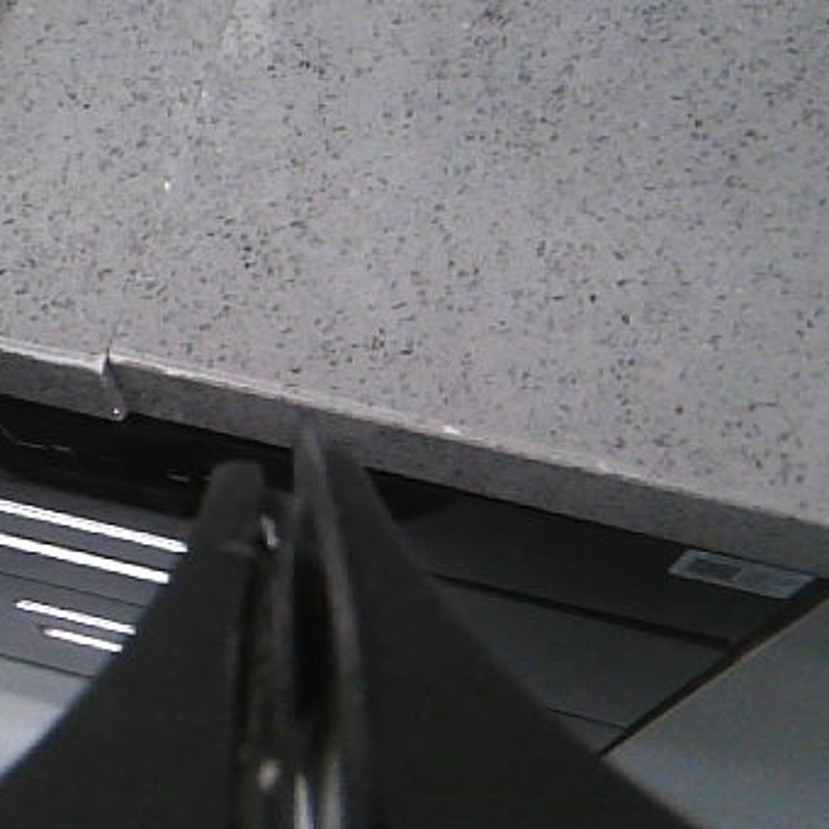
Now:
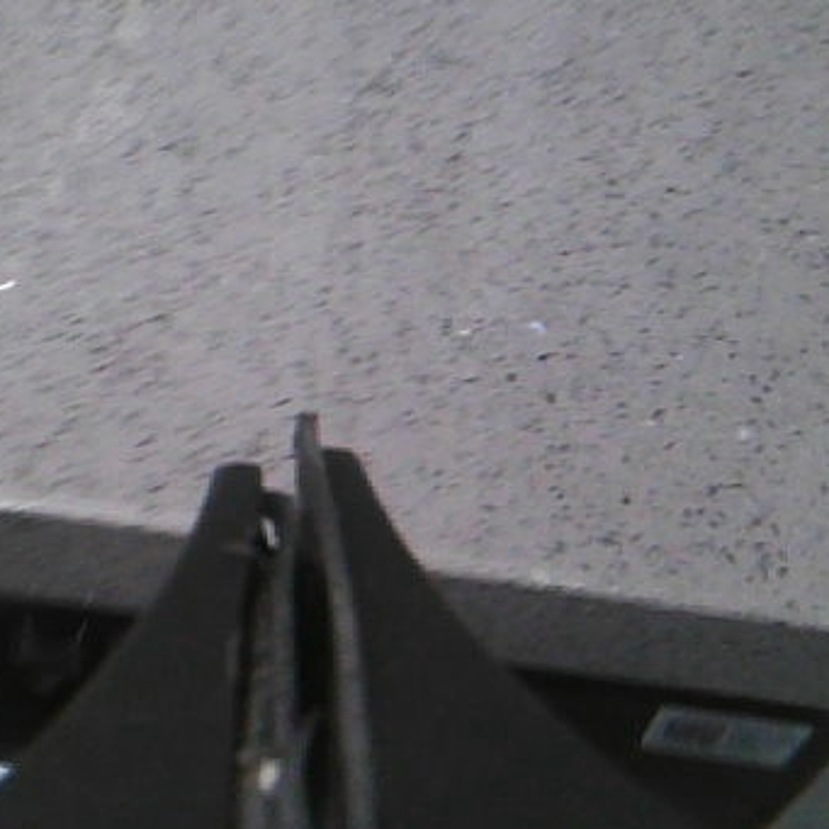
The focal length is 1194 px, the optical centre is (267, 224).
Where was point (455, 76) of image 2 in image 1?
[566, 8]
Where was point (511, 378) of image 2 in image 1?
[593, 298]
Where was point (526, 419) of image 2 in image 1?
[603, 335]
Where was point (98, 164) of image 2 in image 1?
[244, 76]
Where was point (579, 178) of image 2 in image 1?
[670, 117]
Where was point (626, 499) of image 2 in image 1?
[679, 409]
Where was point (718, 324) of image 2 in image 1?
[776, 263]
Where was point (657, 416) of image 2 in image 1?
[713, 341]
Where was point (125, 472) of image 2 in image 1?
[271, 354]
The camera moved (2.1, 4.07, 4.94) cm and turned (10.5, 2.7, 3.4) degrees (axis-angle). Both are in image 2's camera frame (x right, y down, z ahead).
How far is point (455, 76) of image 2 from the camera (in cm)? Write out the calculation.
Match in image 1: (566, 8)
Lens distortion: small
Without the rotation = (566, 8) rotated by (-10.5, -2.7, -3.4) degrees = (496, 215)
Parallax in y = 215 - 76 = 139 px
Pixels from centre = 215 - 224 = -9 px
Depth = (focal length * move down - pixels from centre * move ahead) / parallax = (1194 * 4.07 - (-9) * 4.94) / 139 = (4859.58 - (-44.46)) / 139 = 4904.04 / 139 = 35.3 cm
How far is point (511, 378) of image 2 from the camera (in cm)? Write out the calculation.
Match in image 1: (593, 298)
Lens distortion: small
Without the rotation = (593, 298) rotated by (-10.5, -2.7, -3.4) degrees = (552, 502)
Parallax in y = 502 - 378 = 124 px
Pixels from centre = 502 - 224 = 278 px
Depth = (focal length * move down - pixels from centre * move ahead) / parallax = (1194 * 4.07 - 278 * 4.94) / 124 = (4859.58 - 1373.32) / 124 = 3486.26 / 124 = 28.1 cm
